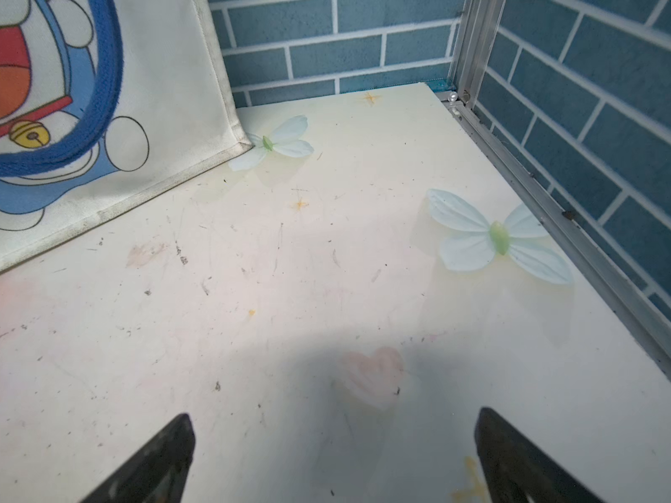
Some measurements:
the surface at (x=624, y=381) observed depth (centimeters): 16.4
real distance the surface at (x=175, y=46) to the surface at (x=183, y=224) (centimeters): 13.9
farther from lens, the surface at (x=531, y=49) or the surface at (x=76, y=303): surface at (x=531, y=49)
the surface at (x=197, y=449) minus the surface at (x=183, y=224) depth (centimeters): -10.3
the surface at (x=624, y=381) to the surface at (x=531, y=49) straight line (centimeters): 34.3
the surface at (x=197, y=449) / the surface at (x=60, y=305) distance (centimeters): 15.5
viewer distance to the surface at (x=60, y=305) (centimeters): 20.0
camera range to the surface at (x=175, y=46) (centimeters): 23.7
